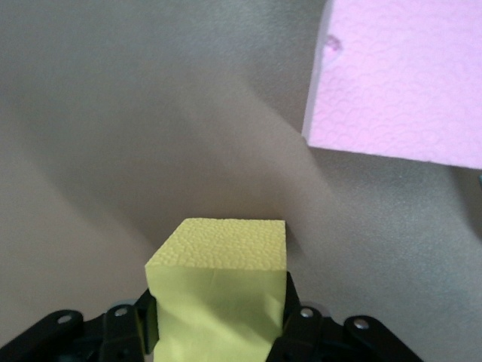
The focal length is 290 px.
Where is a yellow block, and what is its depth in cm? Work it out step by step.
Position in the image: (216, 275)
Edges: (150, 290), (285, 290)
Size in pixels = 285 - 150 = 135 px
Real size ≈ 5.7 cm
Depth = focal length * real size / size in pixels = 290 * 5.7 / 135 = 12.2 cm
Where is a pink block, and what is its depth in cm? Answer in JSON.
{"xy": [397, 90], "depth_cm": 9.4}
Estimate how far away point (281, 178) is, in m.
0.168
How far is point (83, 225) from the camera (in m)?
0.197
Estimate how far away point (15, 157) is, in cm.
19.5
